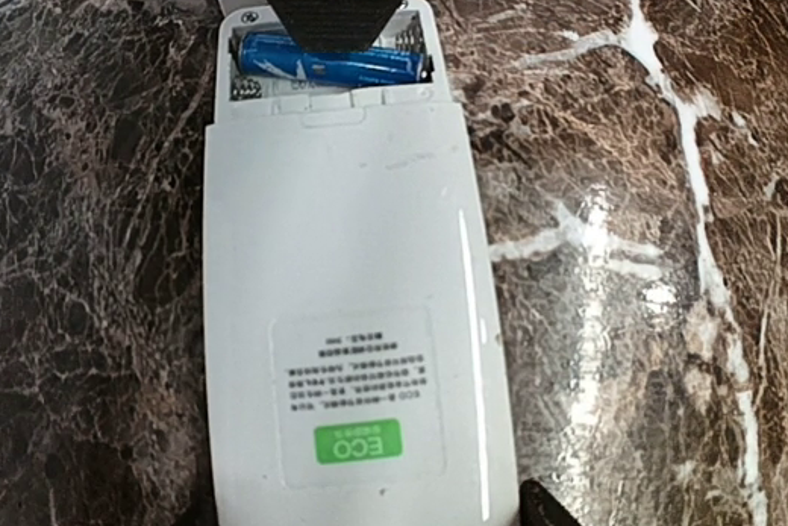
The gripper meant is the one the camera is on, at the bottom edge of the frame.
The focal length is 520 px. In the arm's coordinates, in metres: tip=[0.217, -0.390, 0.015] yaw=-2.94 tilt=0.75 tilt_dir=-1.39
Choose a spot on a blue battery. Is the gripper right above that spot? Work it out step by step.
Blue battery: pixel (268, 53)
Going straight down, the gripper lands at: (374, 512)
Offset right in the image ≈ -0.022 m
Offset up in the image ≈ 0.095 m
Image right, in the arm's axes = (cos(yaw), sin(yaw)) = (cos(-2.94), sin(-2.94)) = (-0.980, -0.200)
Image up, in the arm's axes = (-sin(yaw), cos(yaw)) = (0.200, -0.980)
Move = offset right × image right + offset up × image up = -0.022 × (-0.980, -0.200) + 0.095 × (0.200, -0.980) = (0.041, -0.089) m
Goal = tip + move = (0.217, -0.390) + (0.041, -0.089) = (0.258, -0.479) m
Length of the move = √(0.041² + (-0.089)²) = 0.098 m
Lined up (within 0.02 m)? 0.098 ≥ 0.02, so no
